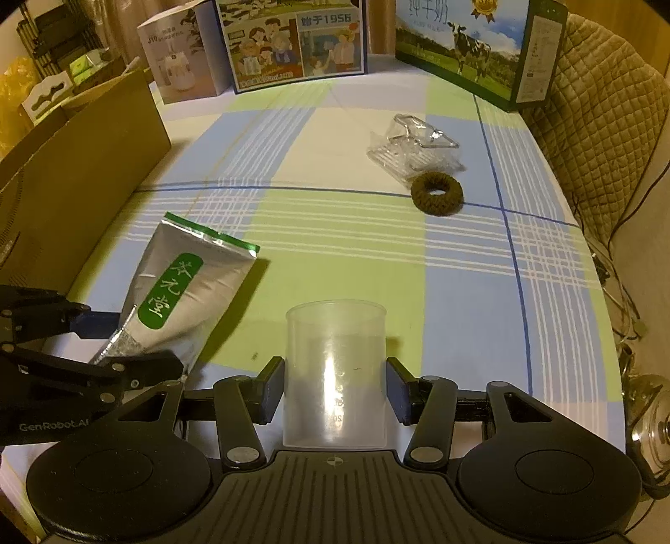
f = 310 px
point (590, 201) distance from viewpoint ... 571 mm
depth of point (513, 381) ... 172 mm
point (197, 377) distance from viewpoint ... 189 mm
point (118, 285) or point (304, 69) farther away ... point (304, 69)
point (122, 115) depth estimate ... 252 mm
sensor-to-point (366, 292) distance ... 217 mm
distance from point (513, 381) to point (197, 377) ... 208 mm
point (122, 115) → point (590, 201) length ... 942 mm
